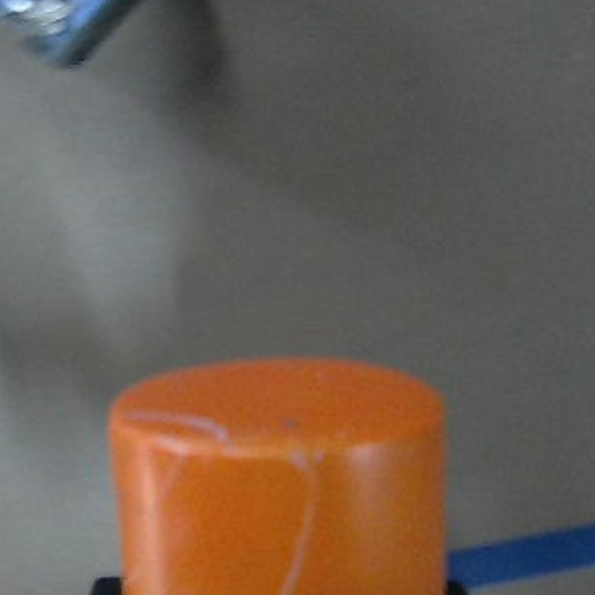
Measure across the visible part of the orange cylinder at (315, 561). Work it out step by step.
Actual size ~ 4.5 cm
Opposite edges: (122, 561), (442, 561)
Apparent size = 442 - 122 = 320 px
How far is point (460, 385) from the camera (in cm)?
19.2
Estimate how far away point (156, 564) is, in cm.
12.2
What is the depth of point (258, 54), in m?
0.181
